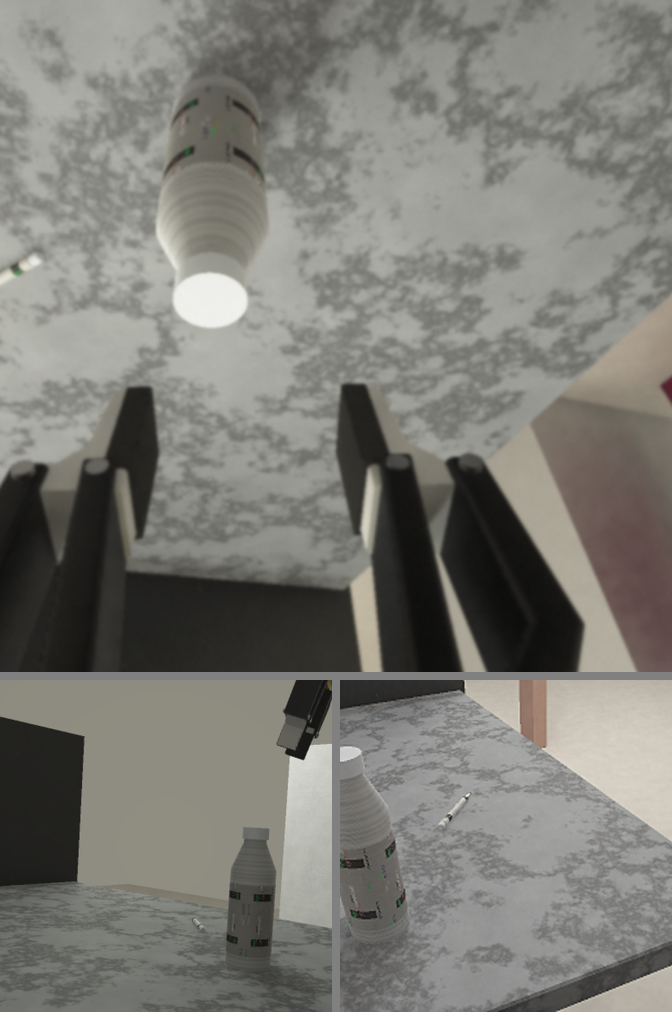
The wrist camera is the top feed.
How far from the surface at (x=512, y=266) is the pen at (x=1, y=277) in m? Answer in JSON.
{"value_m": 0.377}

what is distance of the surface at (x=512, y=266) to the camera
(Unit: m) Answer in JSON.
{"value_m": 0.458}

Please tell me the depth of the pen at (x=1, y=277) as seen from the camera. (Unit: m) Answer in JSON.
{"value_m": 0.387}

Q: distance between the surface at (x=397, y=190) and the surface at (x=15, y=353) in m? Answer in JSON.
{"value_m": 0.334}

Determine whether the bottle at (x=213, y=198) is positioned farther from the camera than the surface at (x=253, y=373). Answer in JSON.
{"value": false}

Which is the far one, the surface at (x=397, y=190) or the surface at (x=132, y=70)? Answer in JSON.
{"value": "surface at (x=397, y=190)"}

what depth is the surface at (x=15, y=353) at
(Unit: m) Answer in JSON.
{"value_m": 0.453}

